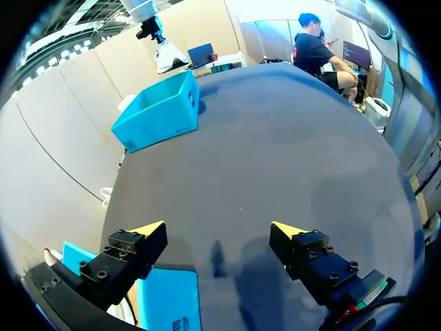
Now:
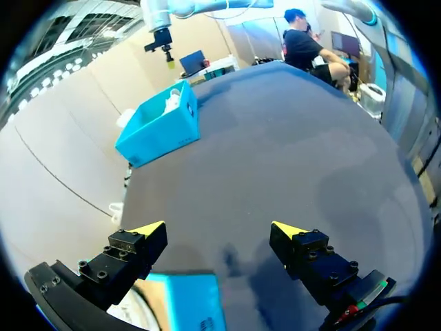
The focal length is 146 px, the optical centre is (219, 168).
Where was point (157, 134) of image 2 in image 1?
[155, 120]
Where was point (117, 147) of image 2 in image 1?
[113, 130]
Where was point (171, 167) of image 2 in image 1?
[166, 156]
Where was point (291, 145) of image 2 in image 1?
[291, 146]
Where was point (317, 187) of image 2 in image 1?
[313, 192]
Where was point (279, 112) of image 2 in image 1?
[282, 112]
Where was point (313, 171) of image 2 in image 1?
[311, 175]
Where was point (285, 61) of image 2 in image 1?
[294, 64]
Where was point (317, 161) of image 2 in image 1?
[316, 166]
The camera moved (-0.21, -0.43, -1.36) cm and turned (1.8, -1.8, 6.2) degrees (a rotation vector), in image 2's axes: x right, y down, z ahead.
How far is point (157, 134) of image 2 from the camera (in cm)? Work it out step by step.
In image 1: (155, 120)
Lens distortion: too large to triangulate
Depth by eye ≈ 44.0 cm
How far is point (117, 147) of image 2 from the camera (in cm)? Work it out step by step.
In image 1: (113, 130)
Lens distortion: too large to triangulate
Depth by eye ≈ 43.9 cm
